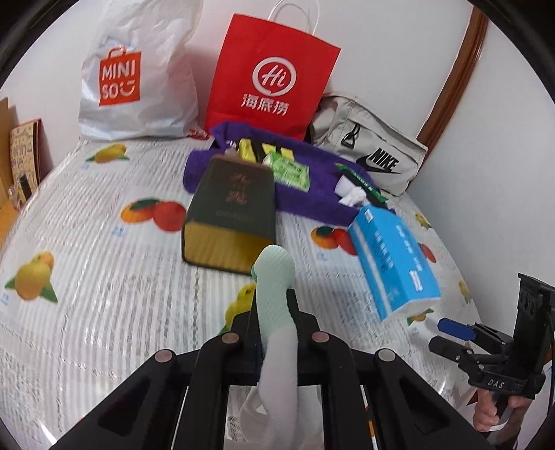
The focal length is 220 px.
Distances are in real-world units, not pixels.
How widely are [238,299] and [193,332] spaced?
0.175 feet

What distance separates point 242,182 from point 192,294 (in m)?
0.118

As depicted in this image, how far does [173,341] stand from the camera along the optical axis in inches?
5.48

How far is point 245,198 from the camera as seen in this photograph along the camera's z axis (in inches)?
7.67

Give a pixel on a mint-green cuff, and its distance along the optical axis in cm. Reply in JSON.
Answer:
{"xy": [274, 267], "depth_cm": 9.7}

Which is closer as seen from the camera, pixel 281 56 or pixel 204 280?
pixel 204 280

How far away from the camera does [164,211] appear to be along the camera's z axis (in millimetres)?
233

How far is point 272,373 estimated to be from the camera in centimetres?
5.7

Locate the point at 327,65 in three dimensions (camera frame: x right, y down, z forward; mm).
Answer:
(104, -333, 349)

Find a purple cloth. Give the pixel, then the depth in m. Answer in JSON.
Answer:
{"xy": [311, 197], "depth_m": 0.295}

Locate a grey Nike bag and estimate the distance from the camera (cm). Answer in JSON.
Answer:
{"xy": [375, 151], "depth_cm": 45.8}

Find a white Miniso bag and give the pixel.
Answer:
[136,74]

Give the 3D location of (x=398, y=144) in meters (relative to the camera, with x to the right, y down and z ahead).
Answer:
(0.316, -0.215, 0.472)

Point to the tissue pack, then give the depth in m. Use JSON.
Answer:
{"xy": [392, 263], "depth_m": 0.225}

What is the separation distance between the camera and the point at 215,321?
0.545ft

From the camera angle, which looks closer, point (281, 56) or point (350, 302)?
point (350, 302)

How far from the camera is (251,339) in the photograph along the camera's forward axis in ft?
0.253

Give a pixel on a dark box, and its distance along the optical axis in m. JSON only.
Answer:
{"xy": [234, 211], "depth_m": 0.179}

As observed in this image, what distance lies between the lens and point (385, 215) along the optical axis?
0.944 ft

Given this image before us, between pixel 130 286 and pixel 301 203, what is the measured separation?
0.234 m

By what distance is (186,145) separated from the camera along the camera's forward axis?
35.5 cm

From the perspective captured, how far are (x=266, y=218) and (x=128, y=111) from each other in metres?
0.309

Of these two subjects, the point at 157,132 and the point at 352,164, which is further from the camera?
the point at 352,164
